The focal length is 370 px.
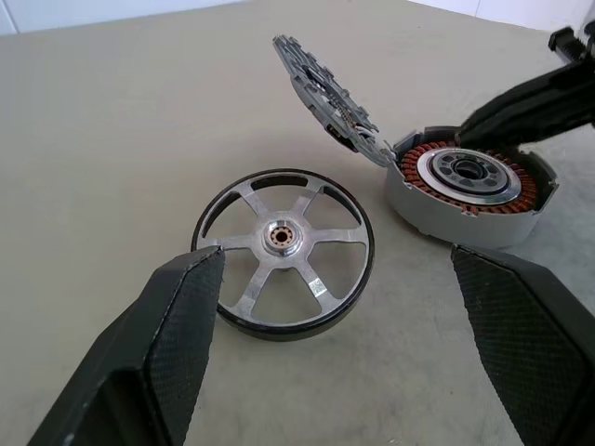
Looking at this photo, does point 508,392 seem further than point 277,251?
No

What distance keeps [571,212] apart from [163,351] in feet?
0.844

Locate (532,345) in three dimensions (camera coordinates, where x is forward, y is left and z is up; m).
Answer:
(0.068, -0.044, -0.023)

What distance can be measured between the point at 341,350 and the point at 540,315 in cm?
10.6

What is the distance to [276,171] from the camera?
0.190m

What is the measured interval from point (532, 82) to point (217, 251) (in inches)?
7.84

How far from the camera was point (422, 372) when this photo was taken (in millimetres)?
155

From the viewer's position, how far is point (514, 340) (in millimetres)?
73

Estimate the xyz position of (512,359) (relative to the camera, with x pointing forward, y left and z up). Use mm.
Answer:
(74, -44, -27)

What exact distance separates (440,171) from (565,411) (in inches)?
6.47

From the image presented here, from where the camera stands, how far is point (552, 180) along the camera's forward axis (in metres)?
0.198

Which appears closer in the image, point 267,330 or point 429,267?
point 267,330

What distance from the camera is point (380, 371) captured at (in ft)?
0.508

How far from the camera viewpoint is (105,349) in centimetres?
6.0

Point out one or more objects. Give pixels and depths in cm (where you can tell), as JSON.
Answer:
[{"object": "motor housing", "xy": [470, 190], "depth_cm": 19.7}, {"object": "desk", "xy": [112, 120]}]

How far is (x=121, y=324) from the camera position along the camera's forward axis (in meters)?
0.064

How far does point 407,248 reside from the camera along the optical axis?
0.680ft

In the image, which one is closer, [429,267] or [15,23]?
[429,267]
